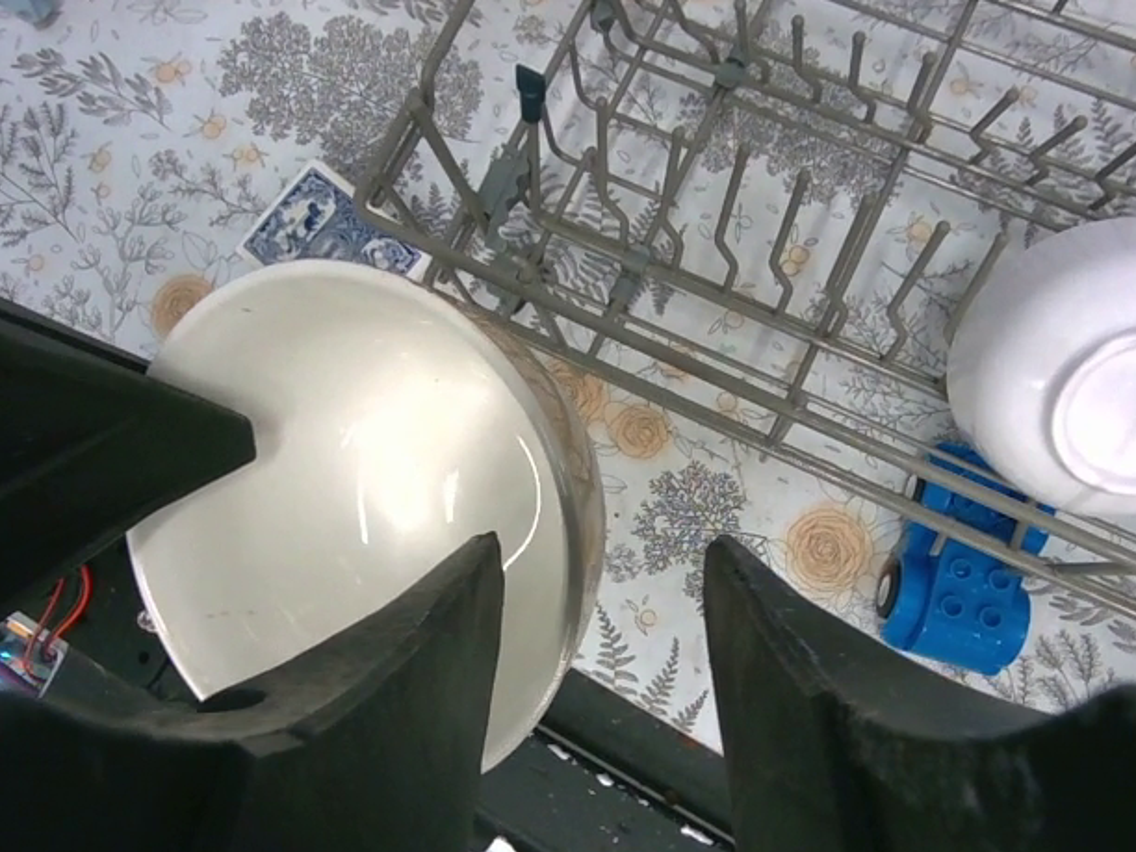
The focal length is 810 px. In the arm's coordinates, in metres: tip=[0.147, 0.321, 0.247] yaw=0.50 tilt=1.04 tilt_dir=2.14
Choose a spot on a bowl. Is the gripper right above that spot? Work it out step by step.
Bowl: pixel (349, 464)
Spot straight below the gripper: (607, 555)
Offset right in the picture ≈ -0.075 m
Offset up in the picture ≈ 0.026 m
Picture right, in the arm's axes = (cos(yaw), sin(yaw)) = (cos(0.50), sin(0.50)) = (0.878, 0.479)
Picture up, in the arm's axes = (-sin(yaw), cos(yaw)) = (-0.479, 0.878)
Move = offset right * picture right + offset up * picture up = -0.075 * (0.878, 0.479) + 0.026 * (-0.479, 0.878) = (-0.078, -0.013) m
Target = tip + move = (0.147, 0.321) + (-0.078, -0.013) = (0.069, 0.308) m
Distance to move = sqrt((-0.078)^2 + (-0.013)^2) = 0.079 m
Lined up (within 0.02 m)? 0.079 >= 0.02, so no
